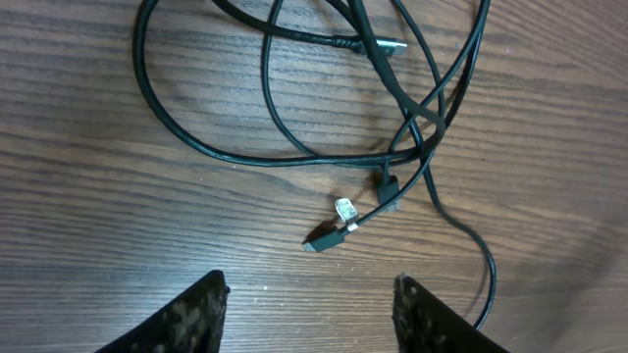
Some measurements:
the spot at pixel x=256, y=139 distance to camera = 0.185 m
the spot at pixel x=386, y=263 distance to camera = 0.244 m
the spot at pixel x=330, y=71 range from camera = 0.187 m
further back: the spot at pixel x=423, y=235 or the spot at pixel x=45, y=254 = The spot at pixel x=423, y=235
